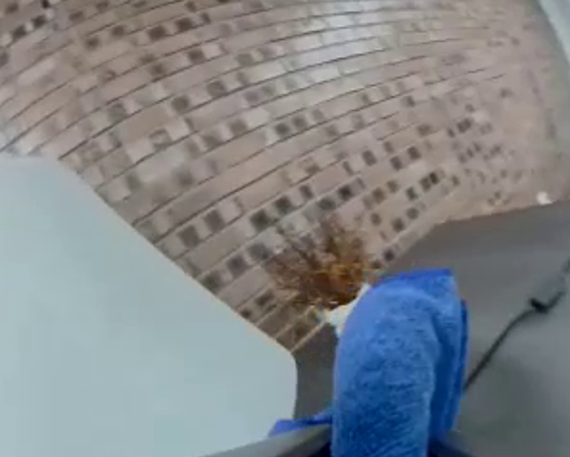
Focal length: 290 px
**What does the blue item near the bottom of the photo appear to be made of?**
It appears to be made of a soft, fuzzy fabric.

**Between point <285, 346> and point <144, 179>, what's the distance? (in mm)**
554

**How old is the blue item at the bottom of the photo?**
The age of the blue item cannot be determined from the photo.

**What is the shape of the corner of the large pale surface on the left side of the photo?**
The corner of the pale surface is rounded.

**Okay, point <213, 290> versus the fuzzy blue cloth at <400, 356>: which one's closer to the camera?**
fuzzy blue cloth at <400, 356>

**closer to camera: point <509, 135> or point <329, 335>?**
point <329, 335>

